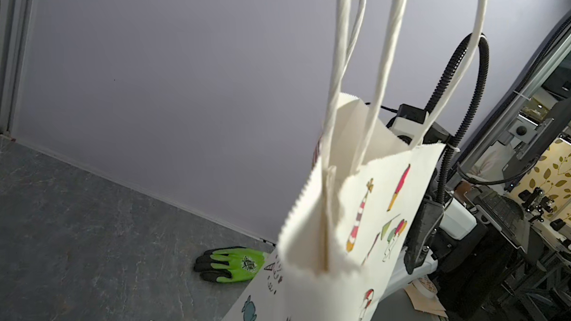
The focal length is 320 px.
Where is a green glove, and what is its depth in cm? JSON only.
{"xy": [223, 265], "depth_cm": 70.0}
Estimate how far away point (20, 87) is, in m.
0.67
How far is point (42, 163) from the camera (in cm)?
67.0
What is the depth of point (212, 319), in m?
0.61
